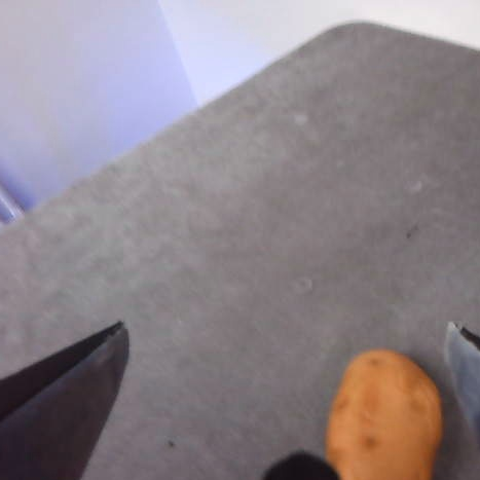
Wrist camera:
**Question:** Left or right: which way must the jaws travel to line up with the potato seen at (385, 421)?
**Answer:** With the gripper as reference, the potato seen at (385, 421) sits to the right.

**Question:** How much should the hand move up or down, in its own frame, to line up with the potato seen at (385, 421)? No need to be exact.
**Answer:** The up/down offset of the potato seen at (385, 421) from the tool axis, in the tool frame, is 4in down.

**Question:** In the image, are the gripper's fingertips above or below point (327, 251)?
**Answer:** In the image, the gripper's fingertips are below point (327, 251).

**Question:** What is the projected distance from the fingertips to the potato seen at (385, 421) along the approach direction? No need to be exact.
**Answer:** Measured along the approach axis, the fingertips are short of the potato seen at (385, 421) by 3in.

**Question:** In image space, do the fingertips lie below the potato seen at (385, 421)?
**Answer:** No.

